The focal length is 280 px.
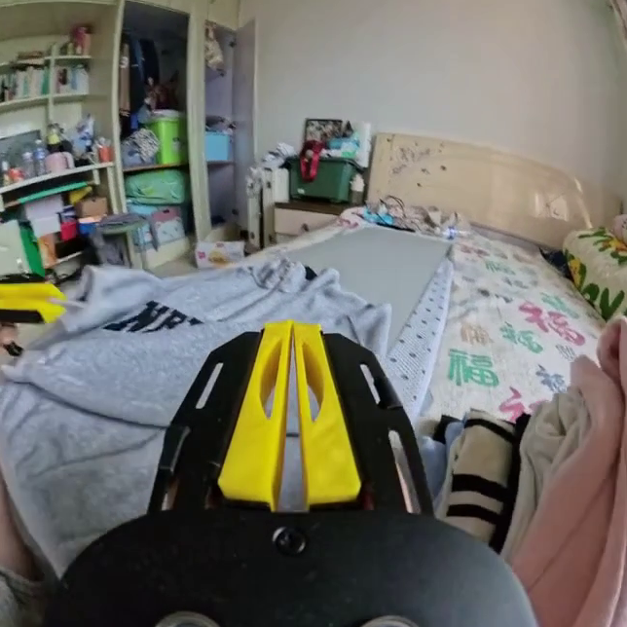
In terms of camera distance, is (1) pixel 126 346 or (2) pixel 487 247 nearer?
(1) pixel 126 346

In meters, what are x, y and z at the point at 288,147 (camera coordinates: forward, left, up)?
(1.926, 0.172, 1.288)

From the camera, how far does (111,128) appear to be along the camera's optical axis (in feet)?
4.471

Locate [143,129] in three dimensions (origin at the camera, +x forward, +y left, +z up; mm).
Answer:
(1646, 1300, 1480)

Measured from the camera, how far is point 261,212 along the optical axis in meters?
2.083

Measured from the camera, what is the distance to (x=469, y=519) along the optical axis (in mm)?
140

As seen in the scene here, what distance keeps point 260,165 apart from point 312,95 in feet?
2.707

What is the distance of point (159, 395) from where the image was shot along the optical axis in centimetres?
29.0

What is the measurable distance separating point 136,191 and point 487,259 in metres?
2.384

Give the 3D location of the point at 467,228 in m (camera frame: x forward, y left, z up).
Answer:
(1.525, -0.955, 0.529)

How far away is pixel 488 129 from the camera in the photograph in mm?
1520

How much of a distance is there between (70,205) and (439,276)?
2443 millimetres

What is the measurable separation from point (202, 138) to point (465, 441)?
2.636 meters

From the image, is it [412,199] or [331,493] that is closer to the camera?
[331,493]

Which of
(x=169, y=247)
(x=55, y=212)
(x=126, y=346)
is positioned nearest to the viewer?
(x=126, y=346)

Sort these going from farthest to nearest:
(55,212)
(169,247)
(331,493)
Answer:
(169,247) > (55,212) > (331,493)

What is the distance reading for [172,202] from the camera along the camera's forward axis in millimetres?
2059

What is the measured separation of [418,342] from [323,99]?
7.647ft

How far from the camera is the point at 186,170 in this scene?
2.067m

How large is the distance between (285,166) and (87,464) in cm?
225.4

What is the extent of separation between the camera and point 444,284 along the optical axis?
2.420ft

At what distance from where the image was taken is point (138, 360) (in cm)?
33.6

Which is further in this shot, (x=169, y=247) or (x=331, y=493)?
(x=169, y=247)
